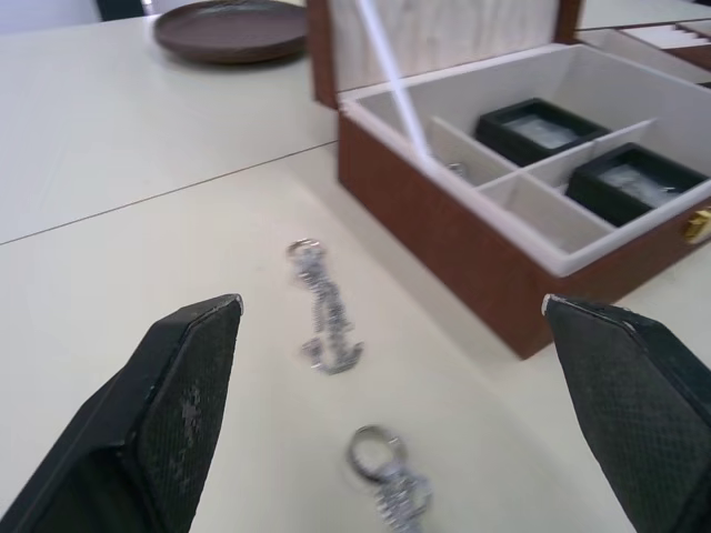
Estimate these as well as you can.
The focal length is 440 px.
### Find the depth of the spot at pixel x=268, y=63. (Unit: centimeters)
44.5 cm, roughly.

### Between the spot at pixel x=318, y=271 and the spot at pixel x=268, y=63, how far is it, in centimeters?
roughly 30.6 cm

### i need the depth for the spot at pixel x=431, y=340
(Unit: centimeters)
I'd estimate 20.5 cm.

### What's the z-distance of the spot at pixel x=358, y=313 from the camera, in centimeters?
Close to 21.5 cm.

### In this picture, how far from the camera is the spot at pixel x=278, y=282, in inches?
That's 9.0 in.

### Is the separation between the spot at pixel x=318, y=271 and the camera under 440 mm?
Yes

